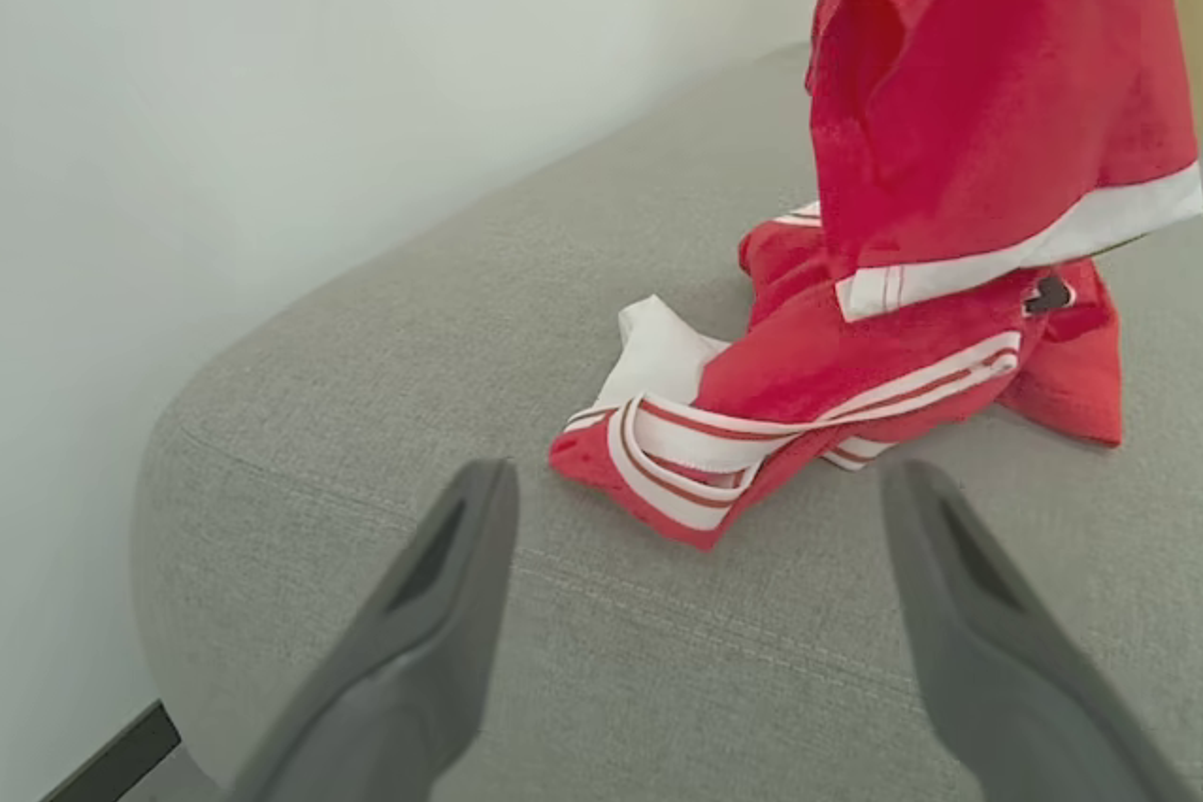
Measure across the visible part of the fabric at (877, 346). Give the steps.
Actual size ≈ 23.6 cm
Edges: (568, 424), (1104, 289)
Size in the image = √((1104 - 568)² + (424 - 289)²) = 553 px
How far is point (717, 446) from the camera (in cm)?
32.3
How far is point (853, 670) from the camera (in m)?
0.326
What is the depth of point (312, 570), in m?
0.385
